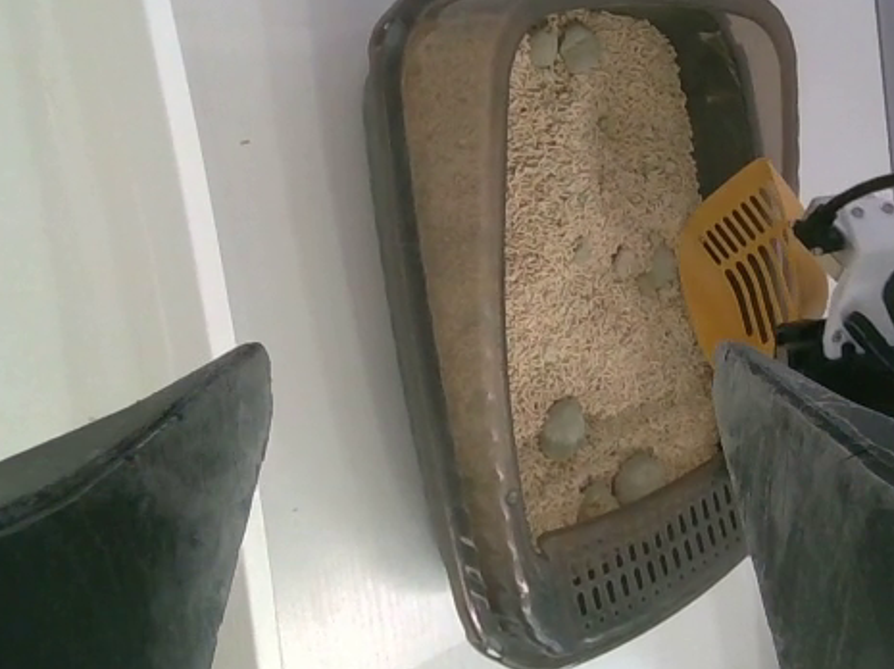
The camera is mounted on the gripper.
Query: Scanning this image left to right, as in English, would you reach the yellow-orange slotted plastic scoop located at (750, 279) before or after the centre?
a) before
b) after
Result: b) after
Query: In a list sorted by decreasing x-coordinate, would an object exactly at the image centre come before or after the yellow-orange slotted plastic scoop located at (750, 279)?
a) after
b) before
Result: a) after
